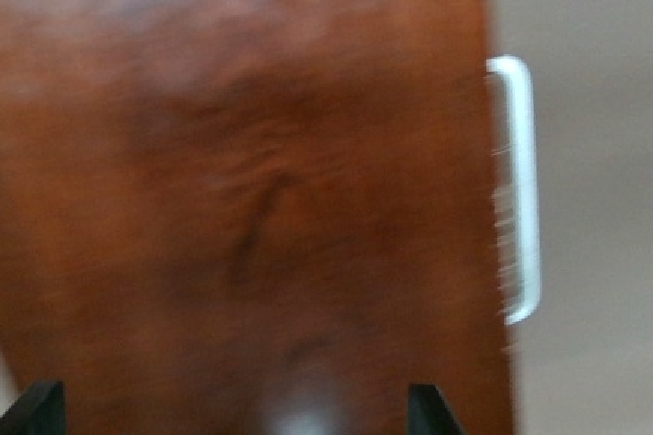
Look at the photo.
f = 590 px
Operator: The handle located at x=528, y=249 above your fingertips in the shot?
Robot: yes
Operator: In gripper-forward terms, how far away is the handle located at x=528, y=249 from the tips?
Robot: approx. 34.9 centimetres
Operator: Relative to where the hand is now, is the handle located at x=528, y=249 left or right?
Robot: right
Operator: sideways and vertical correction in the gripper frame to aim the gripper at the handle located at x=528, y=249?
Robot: 23.6 centimetres right, 3.3 centimetres down
